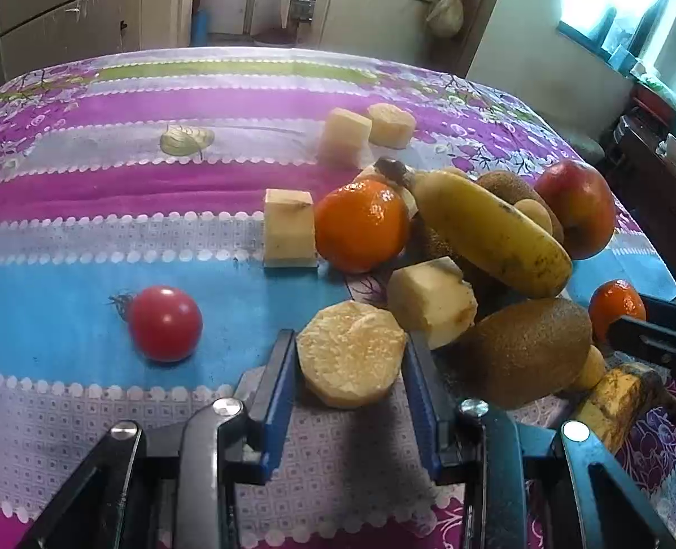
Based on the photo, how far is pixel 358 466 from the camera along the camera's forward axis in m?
0.110

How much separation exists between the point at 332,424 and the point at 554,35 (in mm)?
1696

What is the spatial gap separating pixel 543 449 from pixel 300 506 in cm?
7.8

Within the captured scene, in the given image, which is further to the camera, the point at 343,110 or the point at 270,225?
the point at 343,110

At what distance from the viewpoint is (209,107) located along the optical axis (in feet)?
0.766

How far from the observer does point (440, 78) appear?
0.396 meters

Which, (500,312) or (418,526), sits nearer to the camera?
(418,526)

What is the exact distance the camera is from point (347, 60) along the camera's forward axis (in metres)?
0.357

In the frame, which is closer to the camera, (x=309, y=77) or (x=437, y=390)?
(x=437, y=390)

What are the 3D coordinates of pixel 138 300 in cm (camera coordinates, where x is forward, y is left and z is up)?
(10.8, 7.1, -1.0)

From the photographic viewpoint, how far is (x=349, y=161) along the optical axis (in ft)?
0.681

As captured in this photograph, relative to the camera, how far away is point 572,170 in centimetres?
17.7

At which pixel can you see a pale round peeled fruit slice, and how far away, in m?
[351,354], 0.111 m

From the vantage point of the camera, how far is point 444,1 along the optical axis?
1006 millimetres

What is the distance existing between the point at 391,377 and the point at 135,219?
0.144 metres

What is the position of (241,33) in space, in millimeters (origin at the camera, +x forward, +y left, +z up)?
(2191, 785, 1902)

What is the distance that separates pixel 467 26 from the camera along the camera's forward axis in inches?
40.97

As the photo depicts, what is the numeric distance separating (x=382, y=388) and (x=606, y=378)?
0.121 meters
